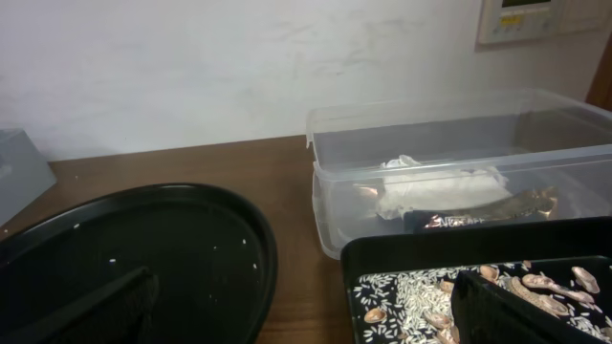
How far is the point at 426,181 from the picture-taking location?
281 mm

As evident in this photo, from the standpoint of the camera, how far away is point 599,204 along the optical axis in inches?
12.03

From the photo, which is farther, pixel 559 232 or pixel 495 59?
pixel 495 59

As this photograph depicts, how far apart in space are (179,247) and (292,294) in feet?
0.502

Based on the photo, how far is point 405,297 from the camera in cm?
27.5

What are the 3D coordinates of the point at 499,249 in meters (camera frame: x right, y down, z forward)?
(0.187, 0.075, 0.293)

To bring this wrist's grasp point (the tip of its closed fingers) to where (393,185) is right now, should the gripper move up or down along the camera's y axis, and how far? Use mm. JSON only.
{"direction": "up", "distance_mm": 22}

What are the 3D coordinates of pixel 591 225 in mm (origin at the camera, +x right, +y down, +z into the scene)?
(263, 49, 280)

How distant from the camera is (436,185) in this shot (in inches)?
11.26

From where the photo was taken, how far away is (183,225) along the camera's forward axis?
40.0cm

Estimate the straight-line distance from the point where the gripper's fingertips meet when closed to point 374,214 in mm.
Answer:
216

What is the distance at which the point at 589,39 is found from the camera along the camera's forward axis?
532 millimetres

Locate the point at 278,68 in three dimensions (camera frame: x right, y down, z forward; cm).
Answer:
(-4.4, -18.4, 55.4)

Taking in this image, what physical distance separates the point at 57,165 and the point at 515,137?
83.4 cm

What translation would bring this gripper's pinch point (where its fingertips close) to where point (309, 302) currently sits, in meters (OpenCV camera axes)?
(0.006, 0.086, 0.191)

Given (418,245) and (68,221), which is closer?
(418,245)

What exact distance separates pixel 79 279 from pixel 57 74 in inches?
16.23

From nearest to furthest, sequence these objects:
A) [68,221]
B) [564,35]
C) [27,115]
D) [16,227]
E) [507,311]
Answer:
[507,311]
[68,221]
[16,227]
[564,35]
[27,115]

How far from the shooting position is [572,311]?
0.248 m

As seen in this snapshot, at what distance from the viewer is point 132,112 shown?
58.9 cm

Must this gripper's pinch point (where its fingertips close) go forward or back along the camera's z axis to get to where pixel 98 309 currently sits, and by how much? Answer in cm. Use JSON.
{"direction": "back", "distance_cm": 2.6}

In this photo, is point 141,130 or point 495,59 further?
point 141,130

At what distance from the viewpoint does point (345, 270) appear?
29.1cm

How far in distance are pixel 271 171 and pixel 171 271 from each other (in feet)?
0.736

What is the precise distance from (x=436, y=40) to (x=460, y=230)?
1.252 feet

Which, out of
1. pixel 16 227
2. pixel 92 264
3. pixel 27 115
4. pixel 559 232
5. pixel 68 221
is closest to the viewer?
pixel 559 232

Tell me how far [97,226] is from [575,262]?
0.550 meters
